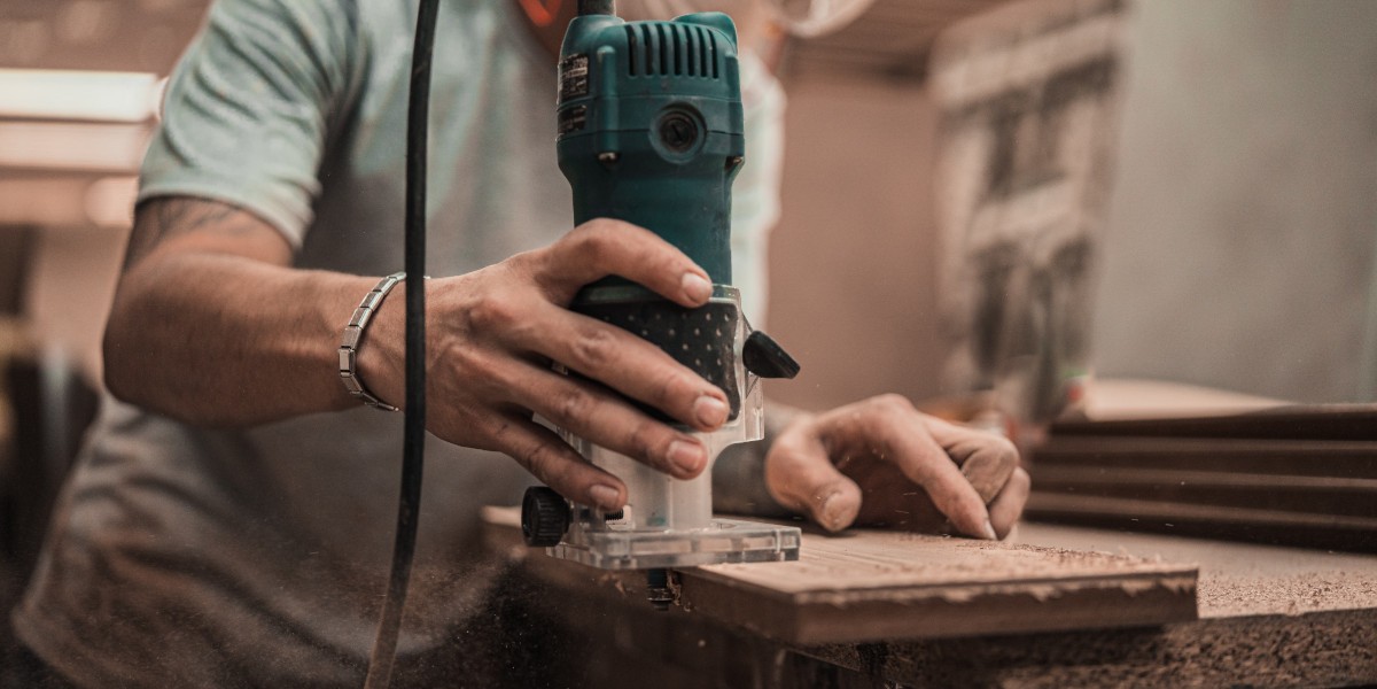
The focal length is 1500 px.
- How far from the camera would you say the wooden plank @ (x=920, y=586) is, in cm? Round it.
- 50 cm
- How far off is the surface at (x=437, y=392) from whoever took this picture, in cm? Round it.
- 60 cm
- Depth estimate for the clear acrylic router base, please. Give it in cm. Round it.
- 56 cm
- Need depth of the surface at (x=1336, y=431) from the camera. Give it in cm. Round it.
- 81 cm
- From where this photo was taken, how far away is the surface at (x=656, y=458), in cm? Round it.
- 56 cm
